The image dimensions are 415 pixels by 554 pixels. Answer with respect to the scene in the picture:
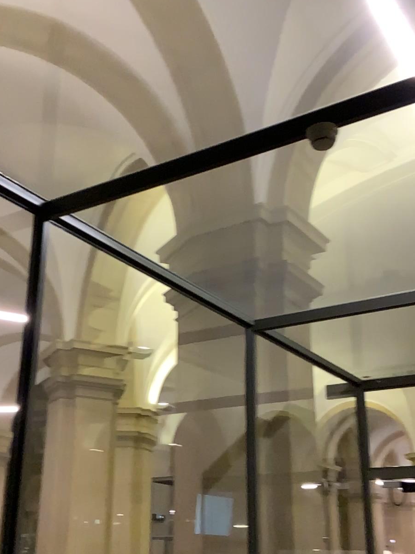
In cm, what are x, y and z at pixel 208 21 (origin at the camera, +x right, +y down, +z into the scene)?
(0, -78, 228)

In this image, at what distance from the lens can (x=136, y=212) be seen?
3.65 metres

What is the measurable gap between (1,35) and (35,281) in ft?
3.88

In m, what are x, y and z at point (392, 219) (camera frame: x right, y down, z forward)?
(0.88, -0.27, 3.54)

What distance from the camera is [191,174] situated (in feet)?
9.86

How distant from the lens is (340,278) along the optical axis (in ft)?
13.9

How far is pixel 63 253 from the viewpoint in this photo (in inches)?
138

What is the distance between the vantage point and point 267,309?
4684 mm

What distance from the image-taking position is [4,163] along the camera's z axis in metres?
3.14

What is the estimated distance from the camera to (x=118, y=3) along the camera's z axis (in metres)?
2.23

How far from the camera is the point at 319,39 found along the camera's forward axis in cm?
236

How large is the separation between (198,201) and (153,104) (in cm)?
75

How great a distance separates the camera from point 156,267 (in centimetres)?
406

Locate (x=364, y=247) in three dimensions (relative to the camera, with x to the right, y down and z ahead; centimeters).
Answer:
(81, -15, 384)
